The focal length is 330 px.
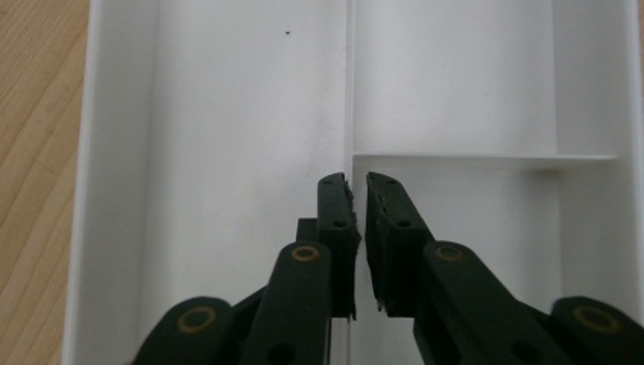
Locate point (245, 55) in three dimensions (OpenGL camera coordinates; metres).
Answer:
(-0.035, 0.058, -0.150)

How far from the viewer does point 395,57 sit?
5.87 inches

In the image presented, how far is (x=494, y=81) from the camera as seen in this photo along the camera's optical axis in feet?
0.48

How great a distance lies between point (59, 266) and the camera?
5.51 inches

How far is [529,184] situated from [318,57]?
110 mm

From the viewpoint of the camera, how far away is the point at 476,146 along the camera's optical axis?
0.14 metres

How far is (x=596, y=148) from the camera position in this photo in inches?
4.86

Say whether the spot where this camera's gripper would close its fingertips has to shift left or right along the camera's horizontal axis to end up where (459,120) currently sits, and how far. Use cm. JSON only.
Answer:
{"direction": "right", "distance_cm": 5.2}

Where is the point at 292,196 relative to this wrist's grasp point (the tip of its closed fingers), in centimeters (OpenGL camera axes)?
(-2.3, 0.1, -3.4)

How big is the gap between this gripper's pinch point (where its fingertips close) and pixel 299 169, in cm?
4.2

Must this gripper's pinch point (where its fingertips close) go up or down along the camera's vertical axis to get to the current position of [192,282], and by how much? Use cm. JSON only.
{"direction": "down", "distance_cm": 3.7}

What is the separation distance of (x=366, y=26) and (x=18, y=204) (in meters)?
0.17

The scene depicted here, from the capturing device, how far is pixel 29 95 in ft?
0.47

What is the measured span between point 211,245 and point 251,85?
0.07 m

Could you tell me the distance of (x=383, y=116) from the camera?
148 millimetres

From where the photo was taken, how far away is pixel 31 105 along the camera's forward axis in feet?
0.47

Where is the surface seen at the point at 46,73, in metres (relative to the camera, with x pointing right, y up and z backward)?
(-0.122, 0.048, -0.144)

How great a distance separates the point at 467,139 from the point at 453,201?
2.8cm

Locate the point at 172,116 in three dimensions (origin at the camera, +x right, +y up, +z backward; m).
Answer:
(-0.068, 0.030, -0.150)

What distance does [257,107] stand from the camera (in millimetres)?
149

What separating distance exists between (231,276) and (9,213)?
99mm

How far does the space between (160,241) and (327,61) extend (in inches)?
4.36
